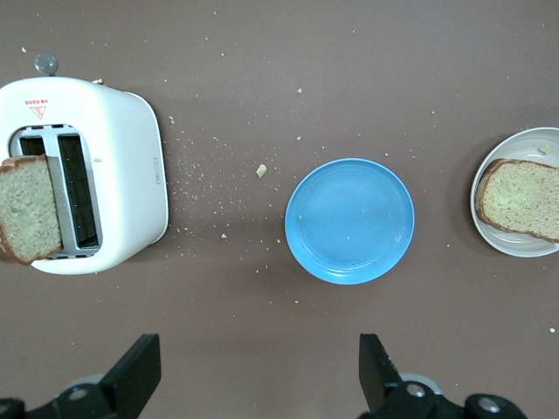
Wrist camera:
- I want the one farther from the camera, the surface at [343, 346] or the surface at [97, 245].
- The surface at [343, 346], I'd say.
